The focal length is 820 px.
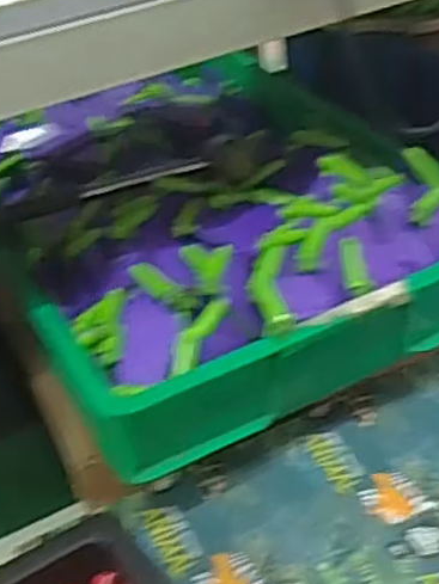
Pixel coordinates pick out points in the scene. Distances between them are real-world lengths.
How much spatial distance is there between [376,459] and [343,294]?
0.147m

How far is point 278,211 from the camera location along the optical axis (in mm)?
614

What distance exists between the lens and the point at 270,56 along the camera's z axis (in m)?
1.015

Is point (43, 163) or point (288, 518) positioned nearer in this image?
point (288, 518)

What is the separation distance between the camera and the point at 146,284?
0.577 meters

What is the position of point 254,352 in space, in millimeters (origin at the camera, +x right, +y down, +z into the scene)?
(23, 40, 537)

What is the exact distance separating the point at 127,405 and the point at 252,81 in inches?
20.01

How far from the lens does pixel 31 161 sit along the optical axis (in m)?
0.868

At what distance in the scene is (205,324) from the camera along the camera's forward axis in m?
0.556

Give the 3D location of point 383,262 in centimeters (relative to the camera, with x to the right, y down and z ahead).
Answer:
(12.0, -2.1, 59.9)

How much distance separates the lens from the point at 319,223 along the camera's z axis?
0.595 m

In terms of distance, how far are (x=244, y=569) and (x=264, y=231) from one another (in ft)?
0.797

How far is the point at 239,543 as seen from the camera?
1.905 feet

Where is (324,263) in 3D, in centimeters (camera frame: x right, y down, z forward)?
(7.4, -2.0, 57.8)

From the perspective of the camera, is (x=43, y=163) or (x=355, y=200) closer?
(x=355, y=200)

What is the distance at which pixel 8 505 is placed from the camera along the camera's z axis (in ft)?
2.494

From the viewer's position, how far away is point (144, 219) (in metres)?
0.637

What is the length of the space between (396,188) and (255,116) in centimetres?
33.8

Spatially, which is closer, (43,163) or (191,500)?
(191,500)

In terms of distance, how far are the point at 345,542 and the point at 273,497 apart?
6.4 centimetres
